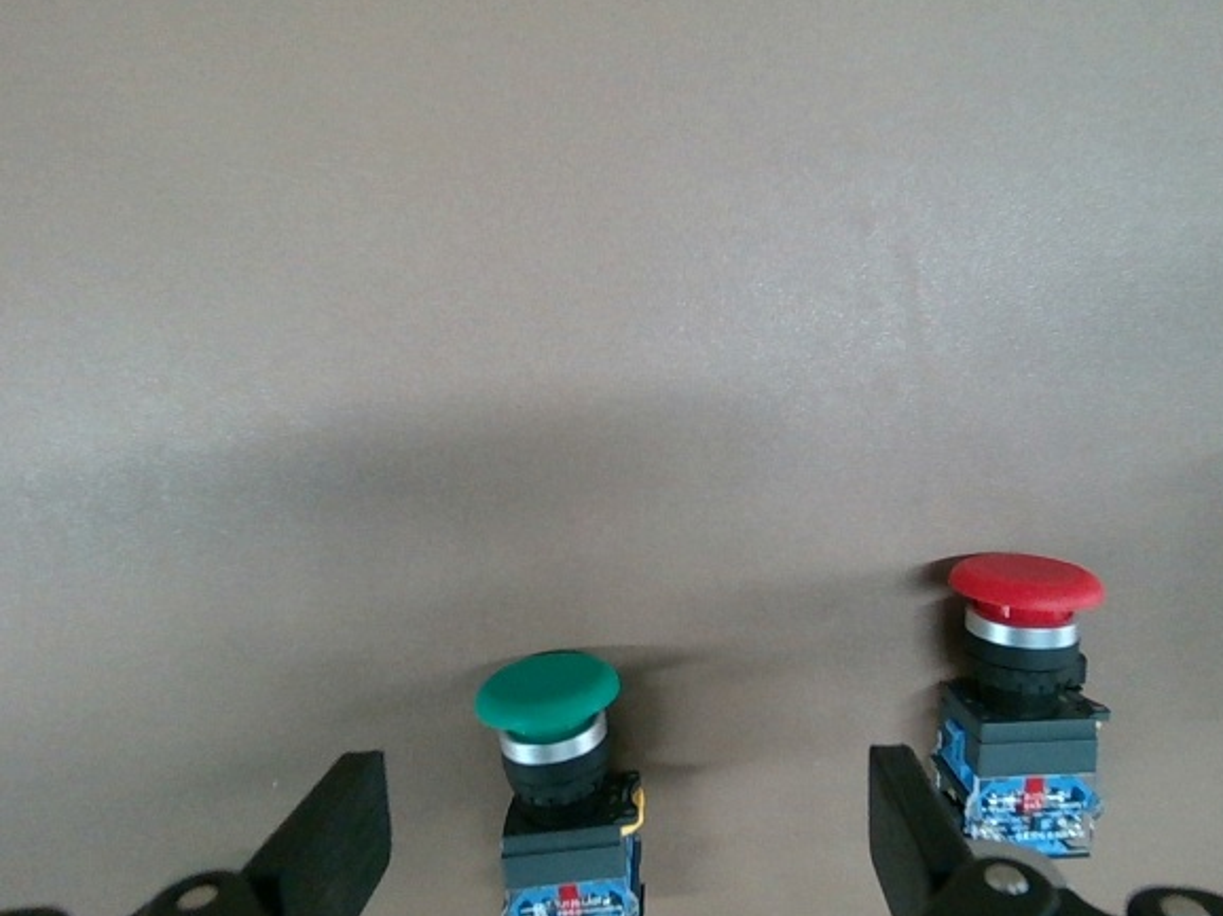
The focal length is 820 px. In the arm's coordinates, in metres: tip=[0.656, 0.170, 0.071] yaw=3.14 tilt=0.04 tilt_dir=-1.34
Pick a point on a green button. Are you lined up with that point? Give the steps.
Green button: at (542, 699)
Going straight down, the gripper lands at: (644, 649)
Offset right in the image ≈ -0.025 m
Offset up in the image ≈ -0.005 m
Image right, in the arm's axes = (cos(yaw), sin(yaw)) = (cos(3.14), sin(3.14)) = (-1.000, 0.002)
Image up, in the arm's axes = (-sin(yaw), cos(yaw)) = (-0.002, -1.000)
Move = offset right · image right + offset up · image up = -0.025 · (-1.000, 0.002) + (-0.005) · (-0.002, -1.000) = (0.025, 0.005) m
New position = tip + move = (0.656, 0.170) + (0.025, 0.005) = (0.681, 0.175) m
Distance to move = √(0.025² + 0.005²) = 0.025 m
Lined up (within 0.02 m)? 0.025 ≥ 0.02, so no
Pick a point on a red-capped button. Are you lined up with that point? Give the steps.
Red-capped button: at (1018, 589)
Going straight down, the gripper lands at: (644, 649)
Offset right in the image ≈ 0.098 m
Offset up in the image ≈ 0.023 m
Image right, in the arm's axes = (cos(yaw), sin(yaw)) = (cos(3.14), sin(3.14)) = (-1.000, 0.002)
Image up, in the arm's axes = (-sin(yaw), cos(yaw)) = (-0.002, -1.000)
Move = offset right · image right + offset up · image up = 0.098 · (-1.000, 0.002) + 0.023 · (-0.002, -1.000) = (-0.098, -0.023) m
New position = tip + move = (0.656, 0.170) + (-0.098, -0.023) = (0.558, 0.147) m
Distance to move = √((-0.098)² + (-0.023)²) = 0.101 m
Lined up (within 0.02 m)? 0.101 ≥ 0.02, so no
